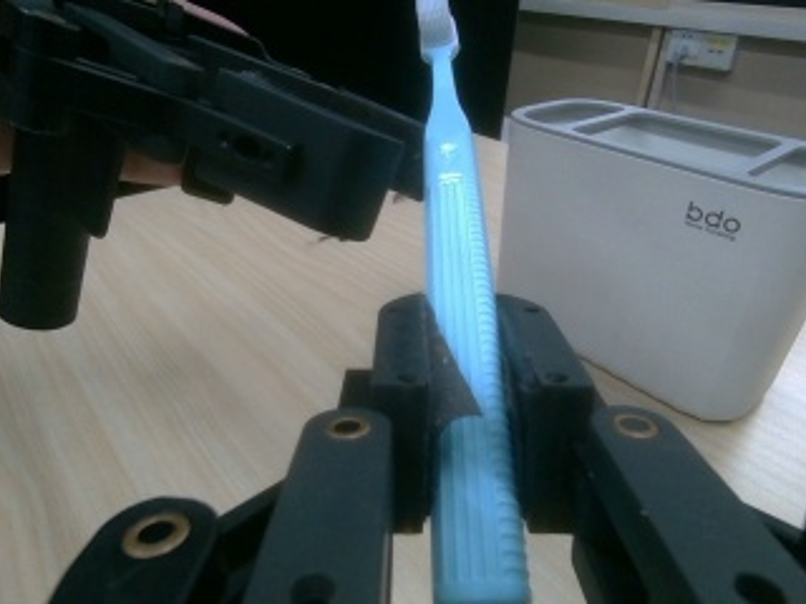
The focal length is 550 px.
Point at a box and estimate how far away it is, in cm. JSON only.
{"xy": [681, 217], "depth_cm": 21.6}
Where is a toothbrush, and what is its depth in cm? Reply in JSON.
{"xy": [477, 532], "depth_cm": 6.9}
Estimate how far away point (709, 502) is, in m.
0.055
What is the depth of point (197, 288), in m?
0.340
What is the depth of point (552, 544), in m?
0.196
